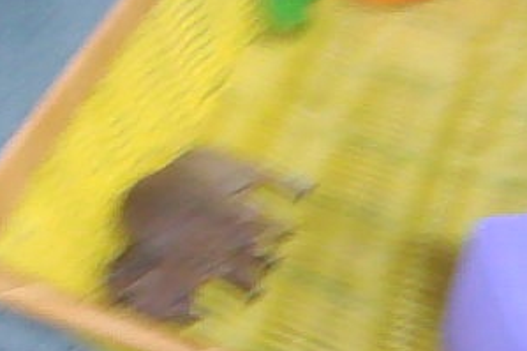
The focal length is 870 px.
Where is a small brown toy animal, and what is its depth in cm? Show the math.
Pixel: (192, 226)
Opposite edges: (122, 212), (272, 264)
Size in the image = sqrt((272 - 122)^2 + (264 - 212)^2) = 159 px
Real size ≈ 5.6 cm
Distance = focal length * real size / size in the image = 870 * 5.6 / 159 = 30.6 cm
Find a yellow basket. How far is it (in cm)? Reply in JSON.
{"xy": [416, 108], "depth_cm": 39.4}
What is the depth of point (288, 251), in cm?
33.4
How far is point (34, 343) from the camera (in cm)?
31.6
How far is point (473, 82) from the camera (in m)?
0.407
